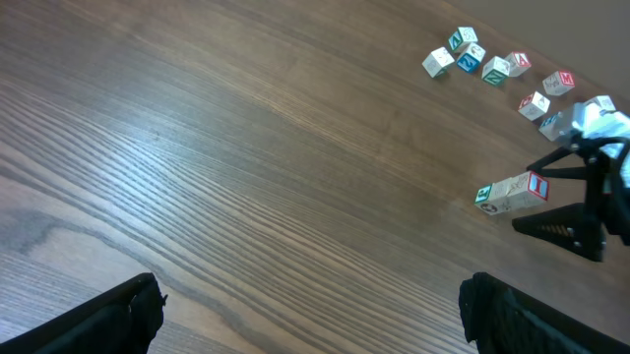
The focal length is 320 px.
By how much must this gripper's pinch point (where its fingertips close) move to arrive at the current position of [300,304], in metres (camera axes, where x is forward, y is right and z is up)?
(0.258, -0.016, -0.107)

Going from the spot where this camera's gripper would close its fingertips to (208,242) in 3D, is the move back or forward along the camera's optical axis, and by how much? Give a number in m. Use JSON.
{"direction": "forward", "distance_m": 0.257}

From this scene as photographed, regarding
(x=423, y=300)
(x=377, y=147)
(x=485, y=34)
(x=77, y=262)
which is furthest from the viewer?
(x=485, y=34)

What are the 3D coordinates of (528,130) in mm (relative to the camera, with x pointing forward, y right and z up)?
(529, 355, 79)

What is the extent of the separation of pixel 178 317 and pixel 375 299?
0.216 metres

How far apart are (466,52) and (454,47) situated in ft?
0.091

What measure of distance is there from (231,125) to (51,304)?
259 mm

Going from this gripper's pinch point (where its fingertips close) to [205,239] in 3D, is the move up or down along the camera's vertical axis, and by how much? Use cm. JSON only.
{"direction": "down", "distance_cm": 3.5}

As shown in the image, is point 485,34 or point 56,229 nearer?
point 56,229

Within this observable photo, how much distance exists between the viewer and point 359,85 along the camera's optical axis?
0.477m

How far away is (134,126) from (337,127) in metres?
0.253

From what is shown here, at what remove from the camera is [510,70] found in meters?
0.547

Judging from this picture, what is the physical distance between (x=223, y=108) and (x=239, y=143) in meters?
0.052

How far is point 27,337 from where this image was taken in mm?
59

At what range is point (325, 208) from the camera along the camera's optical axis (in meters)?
0.398

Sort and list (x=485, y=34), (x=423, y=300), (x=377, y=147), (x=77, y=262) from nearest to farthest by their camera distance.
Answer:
(x=77, y=262) → (x=423, y=300) → (x=377, y=147) → (x=485, y=34)

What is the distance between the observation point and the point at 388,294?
0.381 metres

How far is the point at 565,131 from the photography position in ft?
0.993

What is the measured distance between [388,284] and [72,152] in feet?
1.285

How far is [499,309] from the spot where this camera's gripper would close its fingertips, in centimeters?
5.0

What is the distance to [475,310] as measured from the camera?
0.300 ft

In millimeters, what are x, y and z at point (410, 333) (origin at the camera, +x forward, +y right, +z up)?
(371, 111, -183)

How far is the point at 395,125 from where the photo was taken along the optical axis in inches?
18.38

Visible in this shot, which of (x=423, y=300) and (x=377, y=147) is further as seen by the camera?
(x=377, y=147)

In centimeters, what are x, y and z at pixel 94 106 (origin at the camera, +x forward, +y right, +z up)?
(37.4, -26.1, 8.4)

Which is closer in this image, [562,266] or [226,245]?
[226,245]

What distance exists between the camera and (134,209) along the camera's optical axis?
0.346m
